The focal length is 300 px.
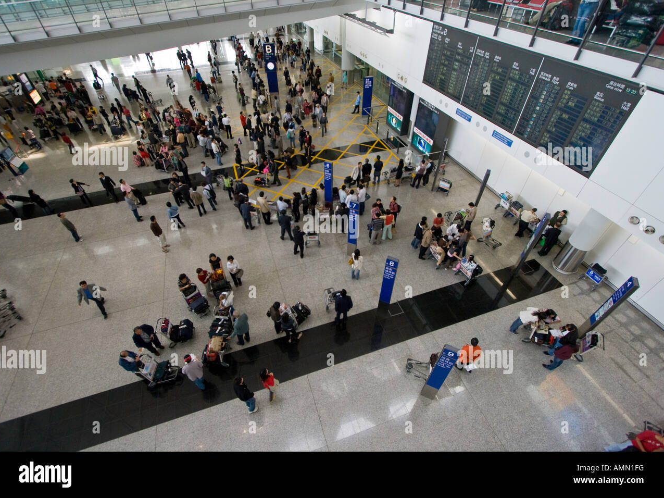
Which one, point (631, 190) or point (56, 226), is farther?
point (56, 226)

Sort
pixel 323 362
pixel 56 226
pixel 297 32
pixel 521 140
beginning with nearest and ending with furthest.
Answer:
pixel 323 362 → pixel 521 140 → pixel 56 226 → pixel 297 32

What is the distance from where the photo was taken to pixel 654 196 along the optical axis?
21.0 ft

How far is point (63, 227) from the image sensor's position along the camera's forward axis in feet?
37.6

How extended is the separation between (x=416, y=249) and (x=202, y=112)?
16.4 meters

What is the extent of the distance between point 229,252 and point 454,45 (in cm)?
1069

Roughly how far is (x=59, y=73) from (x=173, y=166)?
869 inches

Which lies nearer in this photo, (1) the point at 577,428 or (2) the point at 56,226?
(1) the point at 577,428

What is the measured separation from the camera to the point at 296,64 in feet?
86.5

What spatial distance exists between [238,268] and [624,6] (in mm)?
10853

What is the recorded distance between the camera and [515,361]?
24.9ft

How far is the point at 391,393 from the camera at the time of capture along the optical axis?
7.01 meters

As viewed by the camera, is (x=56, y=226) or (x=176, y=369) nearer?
(x=176, y=369)

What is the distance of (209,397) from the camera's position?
7.02m

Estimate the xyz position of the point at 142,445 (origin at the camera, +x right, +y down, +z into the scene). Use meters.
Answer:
(-3.96, 4.10, 6.35)

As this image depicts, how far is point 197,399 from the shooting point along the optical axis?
7.00 meters

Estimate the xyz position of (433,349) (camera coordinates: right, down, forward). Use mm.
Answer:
(2603, 2568, 7786)

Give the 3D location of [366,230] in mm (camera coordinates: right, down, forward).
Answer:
(1274, -679, 11222)

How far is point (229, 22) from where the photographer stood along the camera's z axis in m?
12.2

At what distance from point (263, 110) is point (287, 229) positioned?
37.7 ft

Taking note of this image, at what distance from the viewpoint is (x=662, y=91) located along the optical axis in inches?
233

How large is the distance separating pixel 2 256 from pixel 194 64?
75.6ft

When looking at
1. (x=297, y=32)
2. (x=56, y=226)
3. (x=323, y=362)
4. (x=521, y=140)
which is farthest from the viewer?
(x=297, y=32)
